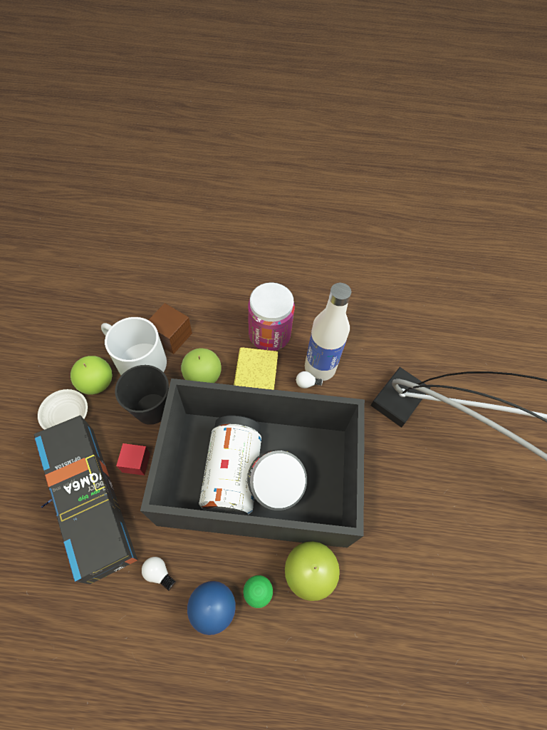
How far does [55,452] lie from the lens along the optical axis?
0.70 m

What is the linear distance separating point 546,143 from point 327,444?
3.445 feet

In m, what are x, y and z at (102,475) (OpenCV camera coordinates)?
(-0.260, 0.168, 0.698)

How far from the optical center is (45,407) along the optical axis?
2.597ft

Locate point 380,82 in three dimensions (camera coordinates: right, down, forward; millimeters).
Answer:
(309, -813, 1323)

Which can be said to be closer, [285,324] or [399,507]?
[399,507]

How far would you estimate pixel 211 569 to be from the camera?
0.69m

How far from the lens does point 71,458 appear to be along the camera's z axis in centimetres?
69.7

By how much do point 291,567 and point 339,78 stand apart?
51.70 inches

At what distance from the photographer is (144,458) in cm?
74.2

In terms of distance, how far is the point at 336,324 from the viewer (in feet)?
2.33

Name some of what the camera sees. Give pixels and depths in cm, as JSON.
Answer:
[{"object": "mug", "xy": [134, 344], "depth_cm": 86.7}, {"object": "bowl", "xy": [61, 408], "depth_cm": 80.3}]

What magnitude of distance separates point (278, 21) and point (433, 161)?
759 millimetres

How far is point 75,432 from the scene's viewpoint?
2.352ft

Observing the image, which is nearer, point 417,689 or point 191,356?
point 417,689

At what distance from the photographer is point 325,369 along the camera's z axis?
0.81 meters

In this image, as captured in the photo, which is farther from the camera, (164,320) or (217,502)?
(164,320)

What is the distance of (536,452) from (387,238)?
0.56 metres
